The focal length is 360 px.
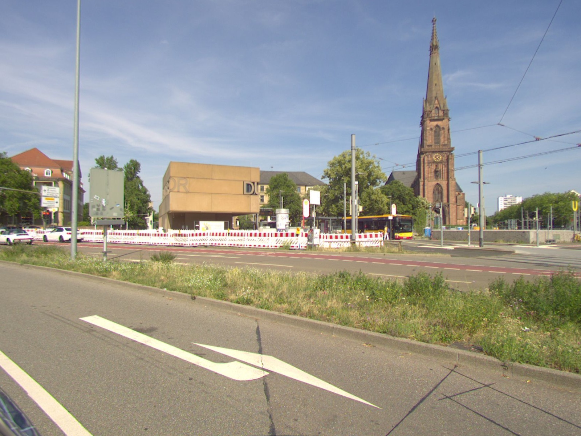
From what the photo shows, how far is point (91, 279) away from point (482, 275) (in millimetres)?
11432

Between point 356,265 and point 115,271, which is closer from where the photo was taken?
point 115,271

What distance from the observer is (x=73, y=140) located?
13.6 metres

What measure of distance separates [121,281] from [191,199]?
27703 millimetres

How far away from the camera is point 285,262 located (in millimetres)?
15432

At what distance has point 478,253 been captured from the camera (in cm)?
2290

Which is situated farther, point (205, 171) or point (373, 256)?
point (205, 171)

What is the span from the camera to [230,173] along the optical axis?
122 ft

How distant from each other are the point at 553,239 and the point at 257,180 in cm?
3145

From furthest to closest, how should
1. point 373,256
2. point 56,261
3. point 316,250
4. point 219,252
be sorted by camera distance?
point 219,252
point 316,250
point 373,256
point 56,261

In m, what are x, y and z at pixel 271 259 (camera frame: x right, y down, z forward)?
(-0.88, 1.86, 16.84)

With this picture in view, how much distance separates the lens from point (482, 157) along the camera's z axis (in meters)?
27.6

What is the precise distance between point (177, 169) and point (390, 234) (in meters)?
22.6

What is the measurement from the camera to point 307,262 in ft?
48.8

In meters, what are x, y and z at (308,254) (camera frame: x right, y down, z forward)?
(0.95, 1.90, 19.33)

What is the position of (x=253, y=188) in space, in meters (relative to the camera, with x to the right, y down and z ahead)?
(-3.94, -3.08, 38.03)

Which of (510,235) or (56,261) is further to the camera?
(510,235)

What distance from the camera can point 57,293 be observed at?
310 inches

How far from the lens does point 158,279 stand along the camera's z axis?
352 inches

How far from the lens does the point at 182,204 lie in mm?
35137

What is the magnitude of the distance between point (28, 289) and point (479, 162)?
1123 inches

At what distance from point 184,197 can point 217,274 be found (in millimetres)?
27323

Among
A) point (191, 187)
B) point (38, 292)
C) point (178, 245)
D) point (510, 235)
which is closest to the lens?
point (38, 292)
